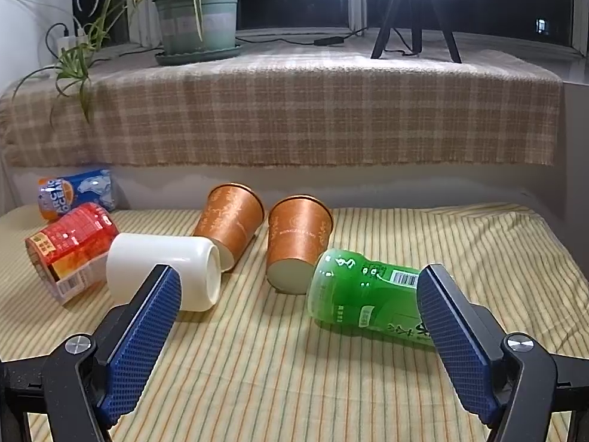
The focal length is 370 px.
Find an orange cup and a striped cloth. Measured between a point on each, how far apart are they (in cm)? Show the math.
Orange cup: at (301, 222), depth ≈ 35.8 cm
Striped cloth: at (275, 106), depth ≈ 45.9 cm
Gap across the image ≈ 13.5 cm
Depth gap = 45.9 - 35.8 = 10.1 cm
Straight-line distance = √(gap across the image² + depth gap²) = √(13.5² + 10.1²) = 16.9 cm
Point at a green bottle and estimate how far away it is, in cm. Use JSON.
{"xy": [361, 292], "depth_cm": 27.5}
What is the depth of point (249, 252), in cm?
41.1
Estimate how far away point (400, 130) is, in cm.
46.1
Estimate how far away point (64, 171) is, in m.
0.52
